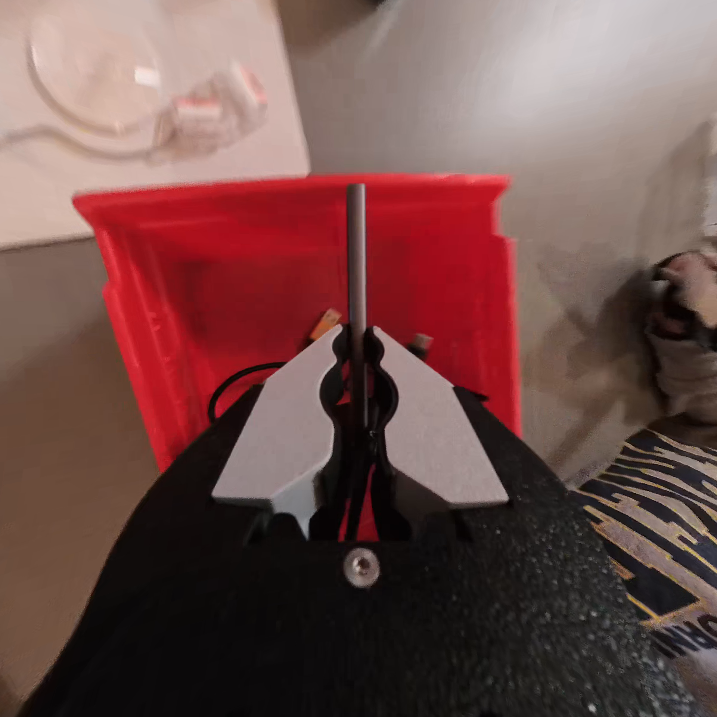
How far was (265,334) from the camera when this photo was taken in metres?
0.243

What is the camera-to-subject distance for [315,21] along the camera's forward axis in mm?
219

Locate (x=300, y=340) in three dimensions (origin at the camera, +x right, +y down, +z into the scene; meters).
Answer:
(-0.049, -0.015, 0.252)

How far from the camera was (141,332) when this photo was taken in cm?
14.2

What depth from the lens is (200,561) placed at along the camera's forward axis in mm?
53

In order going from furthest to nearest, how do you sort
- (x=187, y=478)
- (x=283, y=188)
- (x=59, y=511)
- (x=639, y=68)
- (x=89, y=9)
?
(x=639, y=68) > (x=59, y=511) > (x=89, y=9) > (x=283, y=188) > (x=187, y=478)

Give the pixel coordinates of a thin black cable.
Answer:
(223, 385)

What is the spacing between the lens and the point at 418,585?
0.048 metres

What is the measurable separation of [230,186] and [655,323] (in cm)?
50.0

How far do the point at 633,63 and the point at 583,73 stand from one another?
0.244 ft

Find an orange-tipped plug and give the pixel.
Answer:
[326,322]

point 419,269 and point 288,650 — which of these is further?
point 419,269

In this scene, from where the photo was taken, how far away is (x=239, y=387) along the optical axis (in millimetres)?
242

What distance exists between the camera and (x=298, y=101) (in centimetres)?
22.4

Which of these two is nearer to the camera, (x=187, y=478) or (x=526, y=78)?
(x=187, y=478)

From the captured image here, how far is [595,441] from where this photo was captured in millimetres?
401

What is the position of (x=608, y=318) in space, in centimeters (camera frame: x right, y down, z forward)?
(31.0, -4.9, 37.3)

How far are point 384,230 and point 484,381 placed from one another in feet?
0.456

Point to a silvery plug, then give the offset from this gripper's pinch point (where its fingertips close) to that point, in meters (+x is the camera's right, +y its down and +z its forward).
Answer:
(421, 343), offset (0.036, 0.007, 0.020)

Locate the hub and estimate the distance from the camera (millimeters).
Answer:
(357, 252), 129 millimeters

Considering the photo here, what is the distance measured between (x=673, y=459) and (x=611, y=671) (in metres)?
0.527
